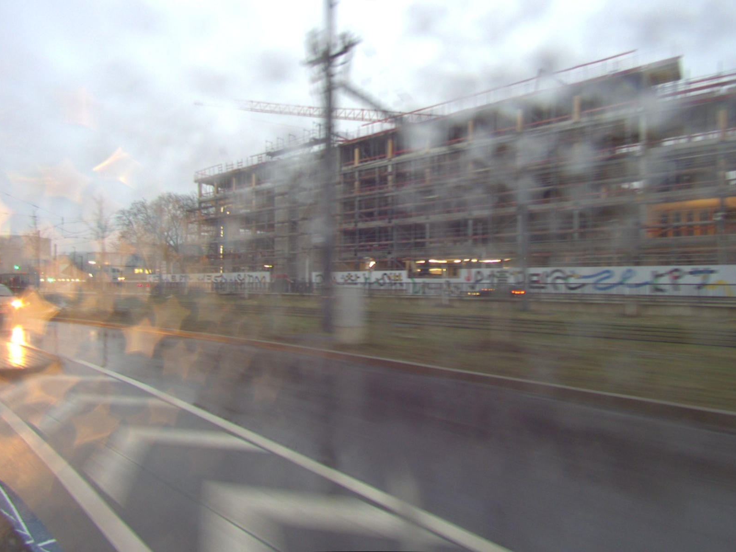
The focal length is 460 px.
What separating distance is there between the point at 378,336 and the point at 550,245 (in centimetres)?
3685

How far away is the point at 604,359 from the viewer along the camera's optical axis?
7.83 m

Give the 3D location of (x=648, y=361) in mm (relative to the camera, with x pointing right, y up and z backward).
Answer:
(4799, -1427, -7787)

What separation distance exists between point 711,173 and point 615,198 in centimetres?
848

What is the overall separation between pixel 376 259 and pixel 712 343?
44055mm

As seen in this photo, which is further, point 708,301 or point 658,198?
point 658,198

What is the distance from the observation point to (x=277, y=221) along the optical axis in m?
66.5

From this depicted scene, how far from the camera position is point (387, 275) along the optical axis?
52.1 meters

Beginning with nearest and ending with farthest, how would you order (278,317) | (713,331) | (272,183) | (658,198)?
1. (713,331)
2. (278,317)
3. (658,198)
4. (272,183)

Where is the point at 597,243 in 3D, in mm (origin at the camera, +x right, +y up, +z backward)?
(20600, 2868, -40996)

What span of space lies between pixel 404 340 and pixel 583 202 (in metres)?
37.4

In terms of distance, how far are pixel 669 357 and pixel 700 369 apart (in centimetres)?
169

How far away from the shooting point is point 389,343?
9479 millimetres

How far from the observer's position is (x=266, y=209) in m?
68.2

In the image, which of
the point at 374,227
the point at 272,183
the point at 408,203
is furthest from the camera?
the point at 272,183

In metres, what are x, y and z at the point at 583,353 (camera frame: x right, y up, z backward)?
(4.10, -1.44, -8.70)

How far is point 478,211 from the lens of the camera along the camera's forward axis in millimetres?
48429

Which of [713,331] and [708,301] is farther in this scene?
[708,301]

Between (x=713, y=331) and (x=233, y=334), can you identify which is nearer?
(x=233, y=334)

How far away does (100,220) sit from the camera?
22359 millimetres

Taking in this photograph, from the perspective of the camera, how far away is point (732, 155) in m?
37.7

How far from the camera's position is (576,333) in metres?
13.5

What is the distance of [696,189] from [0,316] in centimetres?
4596
